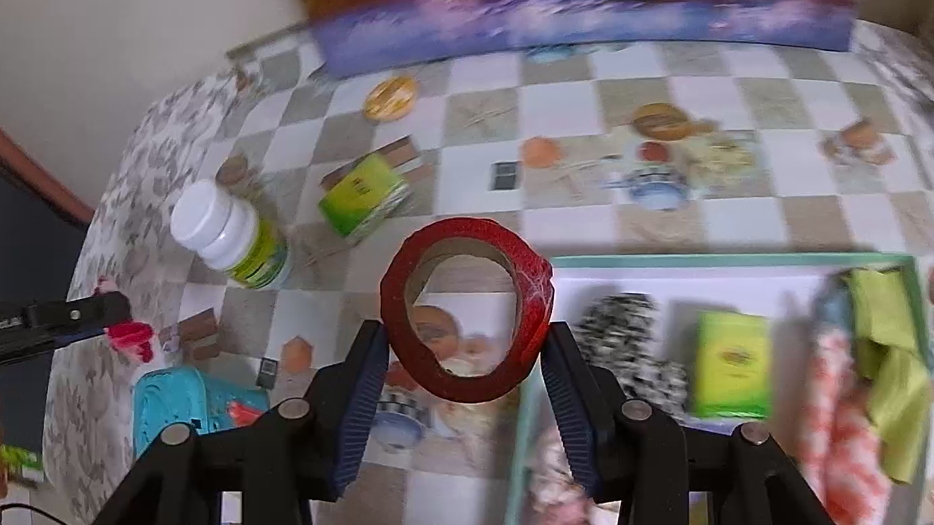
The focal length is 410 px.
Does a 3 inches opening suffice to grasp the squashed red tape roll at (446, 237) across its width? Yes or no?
Yes
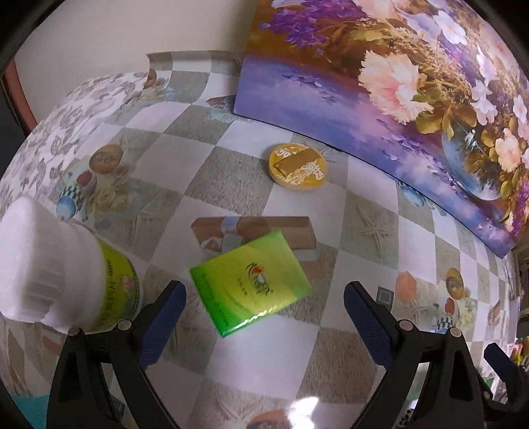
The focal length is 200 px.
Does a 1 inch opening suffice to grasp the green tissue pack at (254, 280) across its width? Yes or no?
No
